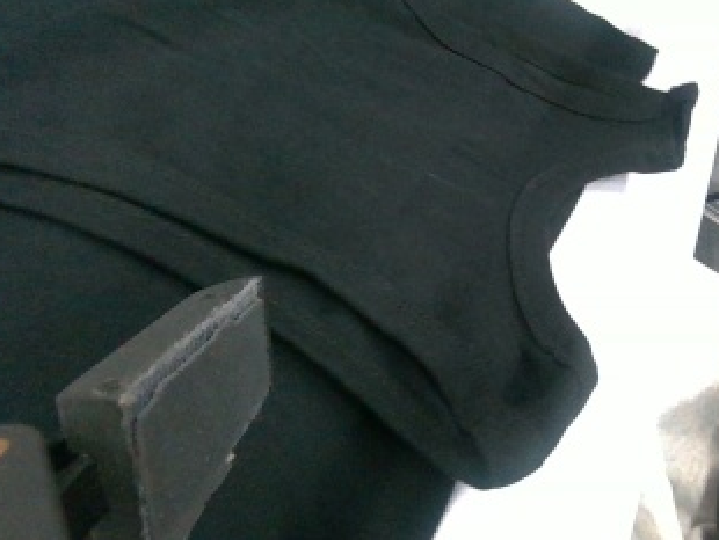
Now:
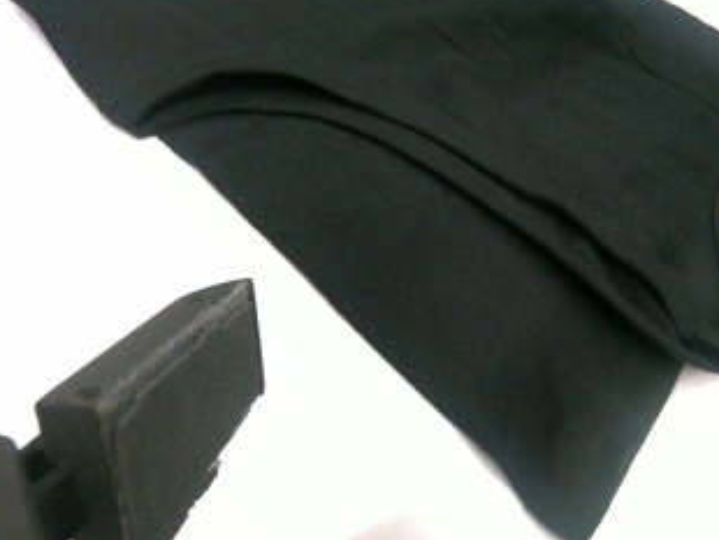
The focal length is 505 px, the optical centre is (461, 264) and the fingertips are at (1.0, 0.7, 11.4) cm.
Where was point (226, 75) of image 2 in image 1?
out of view
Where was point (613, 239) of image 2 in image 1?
[378, 306]
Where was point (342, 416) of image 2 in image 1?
out of view
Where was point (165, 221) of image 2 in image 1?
out of view
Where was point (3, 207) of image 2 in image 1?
out of view
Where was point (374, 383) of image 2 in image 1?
out of view
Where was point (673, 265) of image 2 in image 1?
[456, 322]
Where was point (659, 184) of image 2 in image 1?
[447, 204]
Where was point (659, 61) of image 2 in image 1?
[454, 28]
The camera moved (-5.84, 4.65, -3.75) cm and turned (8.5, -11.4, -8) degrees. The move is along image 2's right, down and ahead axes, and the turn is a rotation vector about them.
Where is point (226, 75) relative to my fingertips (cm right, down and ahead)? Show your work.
Match in image 1: out of view, so can't triangulate
Depth by eye ≈ 21.2 cm
Right of the camera = (x - centre x) * depth / focal length = (226 - 461) * 21.2 / 505 = -9.9 cm
Down from the camera = (y - centre y) * depth / focal length = (75 - 264) * 21.2 / 505 = -7.9 cm
Offset = (right, down, depth) - fingertips = (-9.9, -7.9, 21.2) - (1.0, 0.7, 11.4) = (-10.9, -8.6, 9.8) cm
Between the fingers? no
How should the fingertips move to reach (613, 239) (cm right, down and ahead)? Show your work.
Match in image 1: (378, 306)
Lens distortion: small
With the camera's turn undone = (378, 306) rotated by (-8.5, 11.4, 8) degrees = (468, 377)
Disparity in x = 468 - 613 = -145 px
Pixels from centre = 468 - 461 = 7 px
Depth = (focal length * move right - pixels from centre * move ahead) / disparity = (505 * (-5.84) - 7 * (-3.75)) / (-145) = (-2949.2 - (-26.25)) / (-145) = -2922.95 / (-145) = 20.2 cm
Right of the camera = (x - centre x) * depth / focal length = (613 - 461) * 20.2 / 505 = 6.1 cm
Down from the camera = (y - centre y) * depth / focal length = (239 - 264) * 20.2 / 505 = -1.0 cm
Offset = (right, down, depth) - fingertips = (6.1, -1.0, 20.2) - (1.0, 0.7, 11.4) = (5.1, -1.7, 8.8) cm
Between the fingers? no
